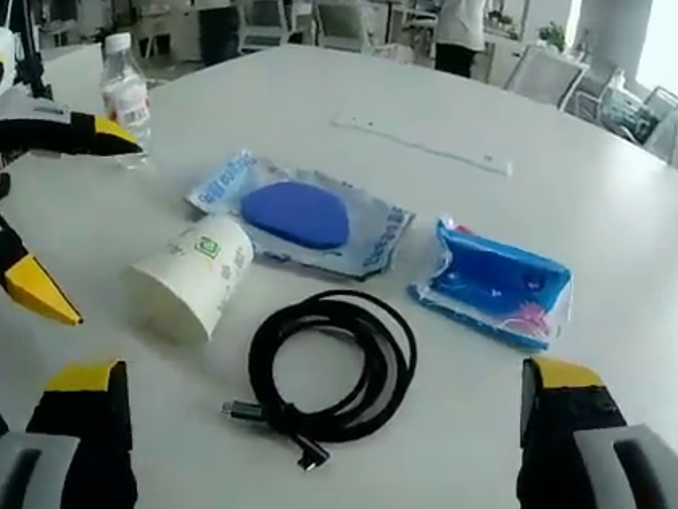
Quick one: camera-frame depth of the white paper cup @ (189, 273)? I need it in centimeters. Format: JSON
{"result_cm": 19.6}
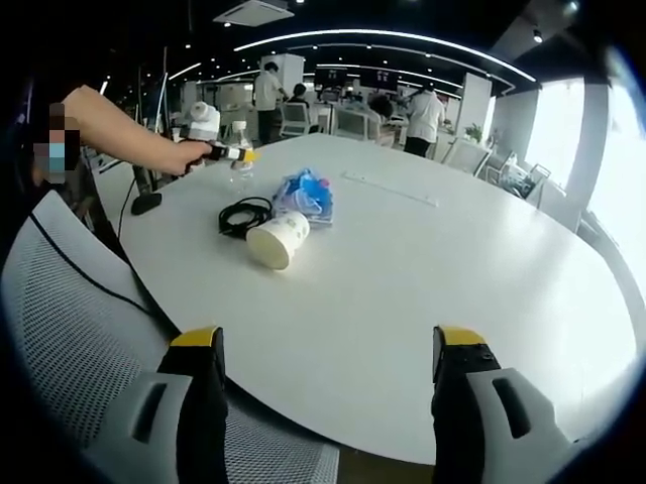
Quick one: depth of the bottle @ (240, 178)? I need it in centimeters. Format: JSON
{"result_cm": 47.7}
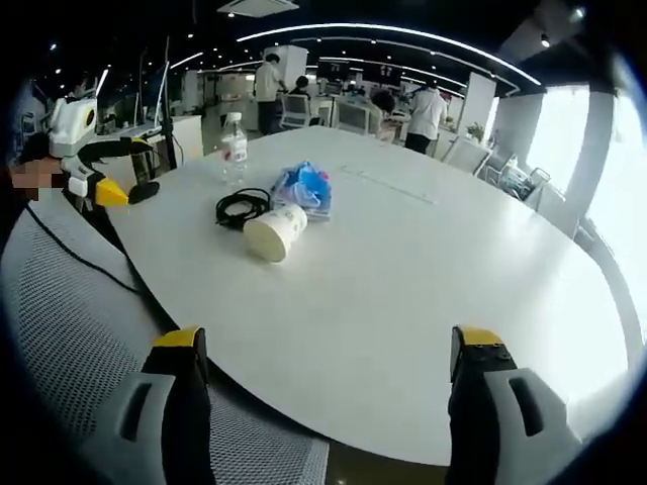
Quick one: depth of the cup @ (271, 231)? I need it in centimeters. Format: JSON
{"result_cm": 27.7}
